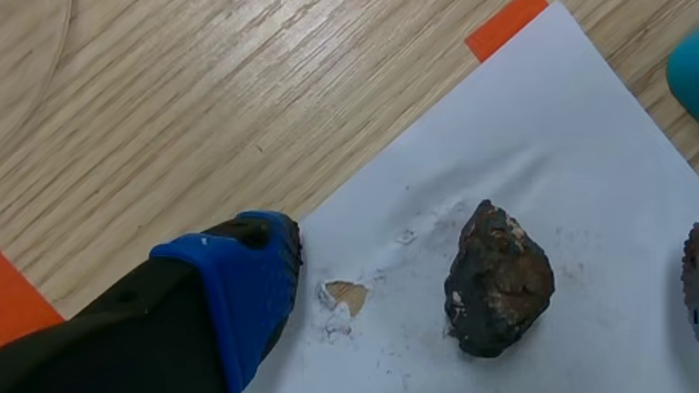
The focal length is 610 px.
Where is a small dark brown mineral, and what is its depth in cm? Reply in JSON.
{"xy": [500, 286], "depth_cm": 10.4}
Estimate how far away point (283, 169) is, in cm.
12.1
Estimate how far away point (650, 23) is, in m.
0.128
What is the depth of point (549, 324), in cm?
12.5
